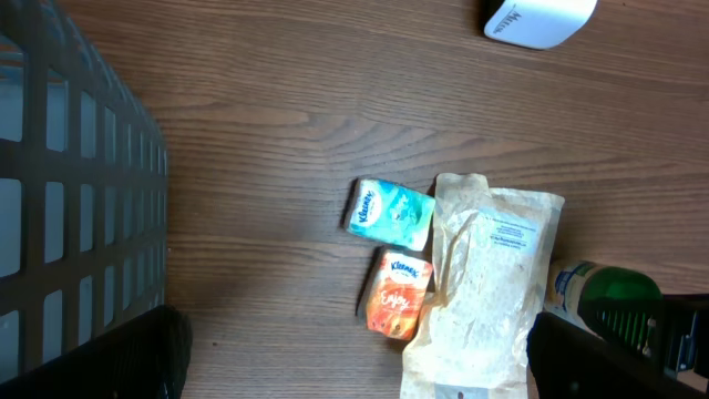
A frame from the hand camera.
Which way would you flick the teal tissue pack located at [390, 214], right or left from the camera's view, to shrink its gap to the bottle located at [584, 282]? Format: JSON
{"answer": "right"}
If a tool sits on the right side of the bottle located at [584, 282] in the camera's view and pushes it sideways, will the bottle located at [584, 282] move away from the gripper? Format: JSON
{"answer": "no"}
